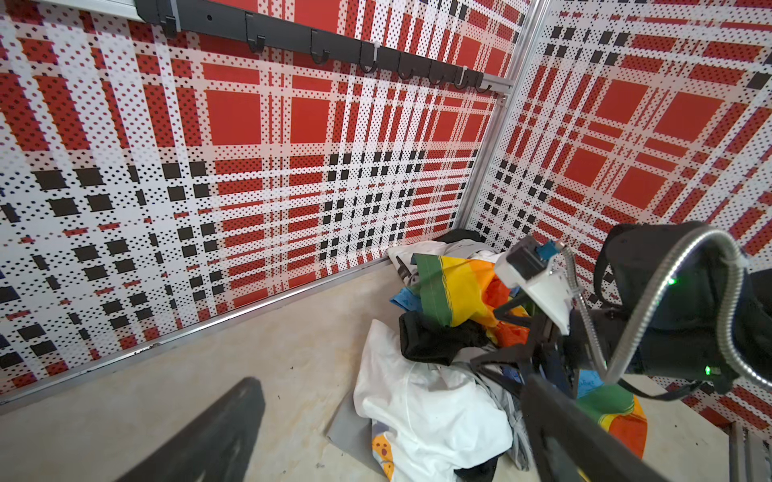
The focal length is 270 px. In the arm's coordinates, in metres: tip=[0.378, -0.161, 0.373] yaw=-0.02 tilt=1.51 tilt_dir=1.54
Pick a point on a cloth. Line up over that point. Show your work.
Cloth: at (440, 427)
Spot straight below the gripper: below the image
Offset right in the image ≈ 0.123 m
Offset up in the image ≈ 0.157 m
Image right, in the arm's axes = (cos(yaw), sin(yaw)) = (cos(-0.02), sin(-0.02)) = (1.000, -0.020)
Image up, in the arm's axes = (-sin(yaw), cos(yaw)) = (0.020, 1.000)
Move = offset right * image right + offset up * image up = 0.123 * (1.000, -0.020) + 0.157 * (0.020, 1.000) = (0.126, 0.155) m
Goal = tip + move = (0.378, -0.161) + (0.126, 0.155) = (0.504, -0.006) m
Length of the move = sqrt(0.126^2 + 0.155^2) = 0.200 m
Lined up already (within 0.02 m)? 0.200 >= 0.02, so no
